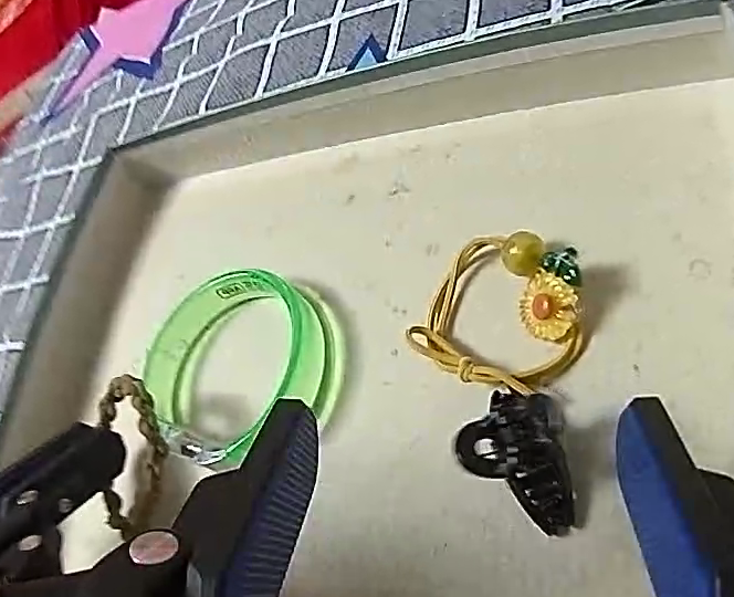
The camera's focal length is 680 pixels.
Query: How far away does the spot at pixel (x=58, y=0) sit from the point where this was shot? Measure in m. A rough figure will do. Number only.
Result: 1.04
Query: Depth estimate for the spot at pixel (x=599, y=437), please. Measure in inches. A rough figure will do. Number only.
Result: 7
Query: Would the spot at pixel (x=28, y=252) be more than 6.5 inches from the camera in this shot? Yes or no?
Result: yes
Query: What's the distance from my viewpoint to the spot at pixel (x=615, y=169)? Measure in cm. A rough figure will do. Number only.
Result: 20
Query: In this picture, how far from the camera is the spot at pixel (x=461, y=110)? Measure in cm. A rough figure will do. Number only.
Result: 24
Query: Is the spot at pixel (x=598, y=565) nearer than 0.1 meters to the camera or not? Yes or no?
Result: no
